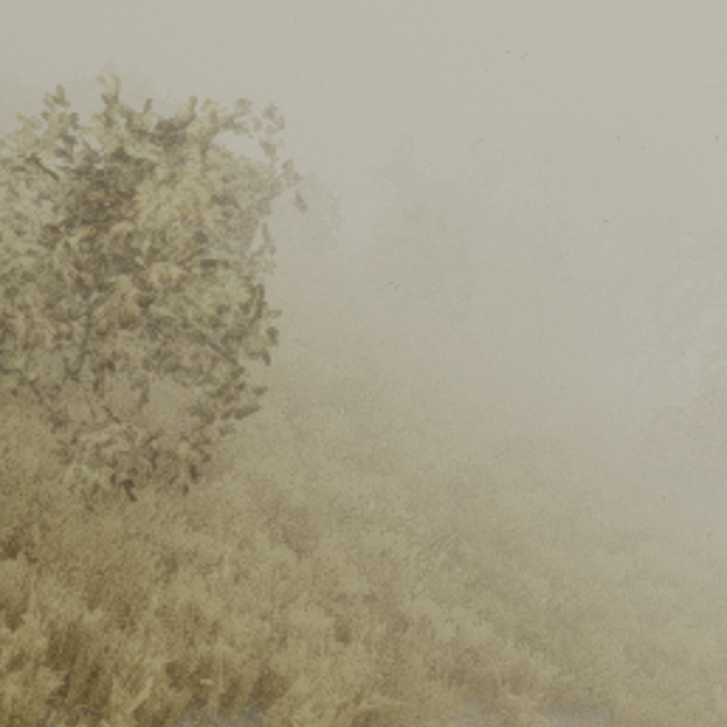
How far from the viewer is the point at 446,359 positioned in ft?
75.1

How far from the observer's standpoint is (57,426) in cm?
699

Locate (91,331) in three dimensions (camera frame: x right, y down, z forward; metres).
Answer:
(-2.27, -0.29, 7.35)

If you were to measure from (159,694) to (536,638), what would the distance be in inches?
173

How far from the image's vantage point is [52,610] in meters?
4.83

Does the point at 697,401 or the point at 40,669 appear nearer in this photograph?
the point at 40,669

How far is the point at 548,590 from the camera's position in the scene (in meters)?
9.92

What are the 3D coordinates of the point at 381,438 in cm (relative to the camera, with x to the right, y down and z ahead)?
(21, 98, 1268)

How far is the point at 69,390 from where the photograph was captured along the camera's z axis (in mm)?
8337

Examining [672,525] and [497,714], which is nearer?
[497,714]

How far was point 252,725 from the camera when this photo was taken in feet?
17.2

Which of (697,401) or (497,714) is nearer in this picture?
(497,714)

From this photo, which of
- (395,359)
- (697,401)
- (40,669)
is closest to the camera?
(40,669)

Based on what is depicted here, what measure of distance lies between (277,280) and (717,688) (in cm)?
1243

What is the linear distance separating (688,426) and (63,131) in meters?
19.9

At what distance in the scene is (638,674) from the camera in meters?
9.94

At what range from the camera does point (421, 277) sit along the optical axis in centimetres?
2881

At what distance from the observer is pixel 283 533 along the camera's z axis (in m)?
8.44

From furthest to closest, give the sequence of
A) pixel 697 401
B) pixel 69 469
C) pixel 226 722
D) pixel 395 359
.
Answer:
pixel 697 401
pixel 395 359
pixel 69 469
pixel 226 722

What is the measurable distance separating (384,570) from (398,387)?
6832mm

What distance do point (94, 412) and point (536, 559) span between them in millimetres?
5741

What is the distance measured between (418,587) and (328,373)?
629cm
